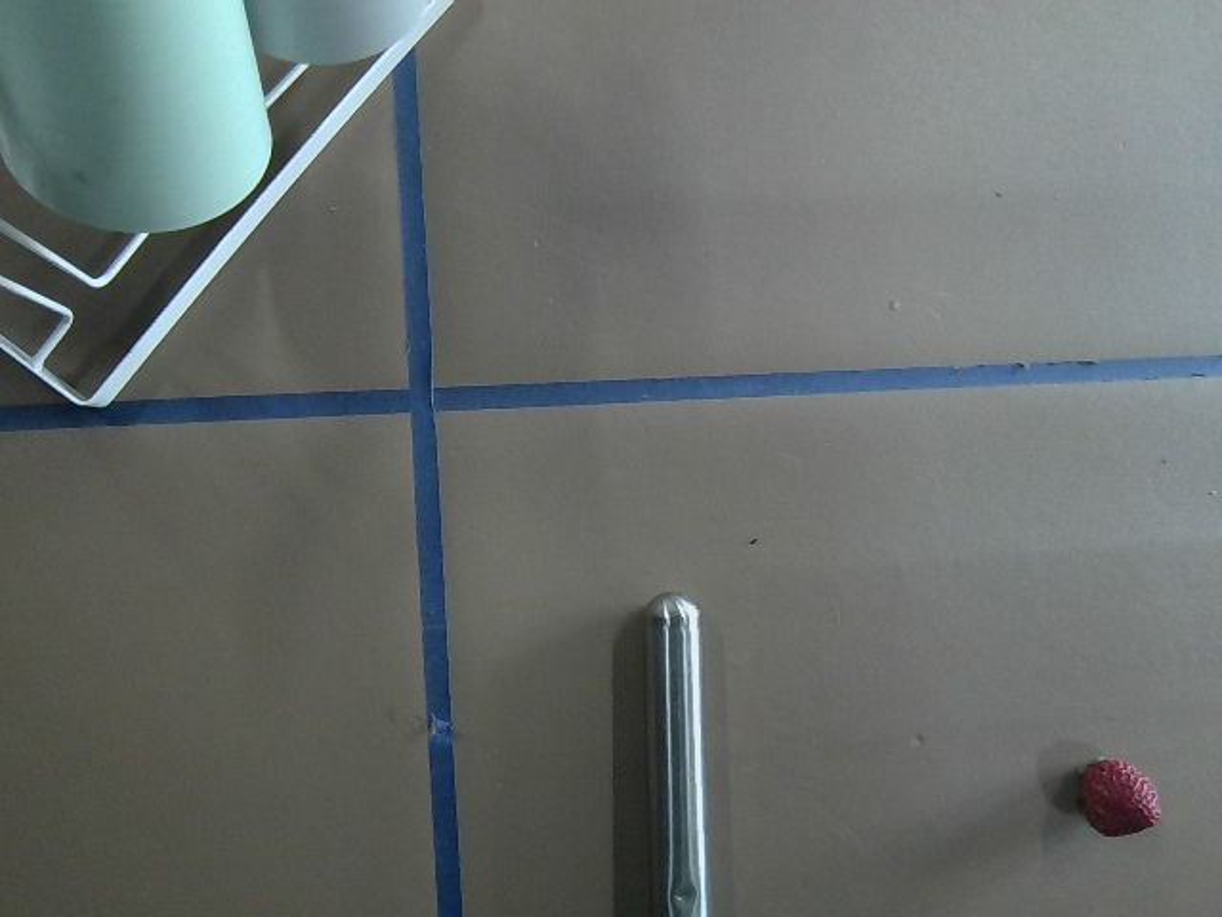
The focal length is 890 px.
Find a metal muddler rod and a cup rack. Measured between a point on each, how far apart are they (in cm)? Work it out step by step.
Metal muddler rod: at (676, 707), depth ~ 36.0 cm
Cup rack: at (90, 297), depth ~ 34.3 cm
Gap in the image plane ~ 28.0 cm
Depth gap = 36.0 - 34.3 = 1.7 cm
Distance = sqrt(gap in the image plane**2 + depth gap**2) = sqrt(28.0**2 + 1.7**2) = 28.1 cm
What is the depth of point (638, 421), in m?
0.37
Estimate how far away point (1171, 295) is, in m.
0.41
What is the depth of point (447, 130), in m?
0.36
